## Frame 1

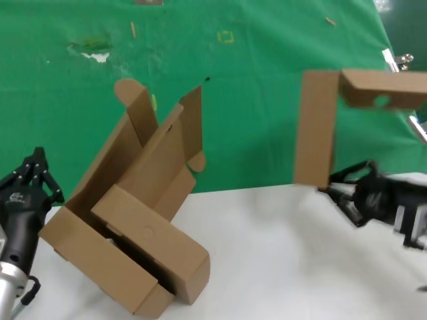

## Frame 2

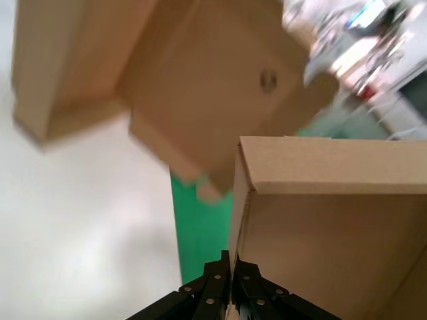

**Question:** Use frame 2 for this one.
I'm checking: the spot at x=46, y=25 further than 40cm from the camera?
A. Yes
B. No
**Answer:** B. No

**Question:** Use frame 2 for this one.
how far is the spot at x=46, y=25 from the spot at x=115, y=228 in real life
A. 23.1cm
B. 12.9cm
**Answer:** A. 23.1cm

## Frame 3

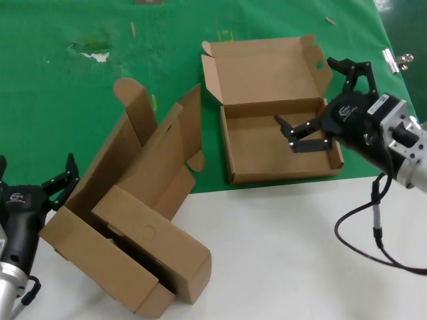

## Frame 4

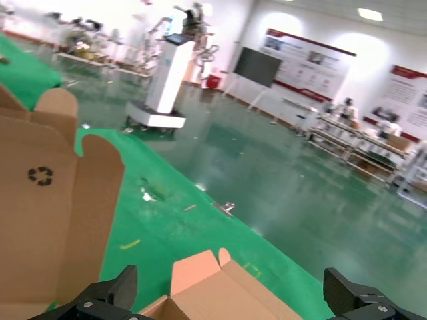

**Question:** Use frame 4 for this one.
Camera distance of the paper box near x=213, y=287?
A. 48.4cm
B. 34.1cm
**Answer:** A. 48.4cm

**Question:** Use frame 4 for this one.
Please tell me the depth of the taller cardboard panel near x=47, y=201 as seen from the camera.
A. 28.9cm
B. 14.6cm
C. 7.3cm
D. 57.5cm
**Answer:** A. 28.9cm

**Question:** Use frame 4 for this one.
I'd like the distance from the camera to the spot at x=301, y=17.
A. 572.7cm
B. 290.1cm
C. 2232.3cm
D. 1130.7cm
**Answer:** A. 572.7cm

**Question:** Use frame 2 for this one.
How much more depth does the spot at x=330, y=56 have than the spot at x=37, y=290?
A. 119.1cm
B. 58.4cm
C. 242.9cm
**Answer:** C. 242.9cm

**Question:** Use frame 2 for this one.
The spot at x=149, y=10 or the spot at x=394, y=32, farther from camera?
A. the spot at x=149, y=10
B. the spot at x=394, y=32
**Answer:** B. the spot at x=394, y=32

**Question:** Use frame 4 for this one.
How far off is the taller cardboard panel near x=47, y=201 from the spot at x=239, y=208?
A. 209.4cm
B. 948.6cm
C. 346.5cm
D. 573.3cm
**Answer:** A. 209.4cm

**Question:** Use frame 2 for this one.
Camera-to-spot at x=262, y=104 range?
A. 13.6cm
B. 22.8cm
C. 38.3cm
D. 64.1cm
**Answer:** C. 38.3cm

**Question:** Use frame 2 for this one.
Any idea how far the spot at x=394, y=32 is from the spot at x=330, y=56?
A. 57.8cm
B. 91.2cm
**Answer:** A. 57.8cm

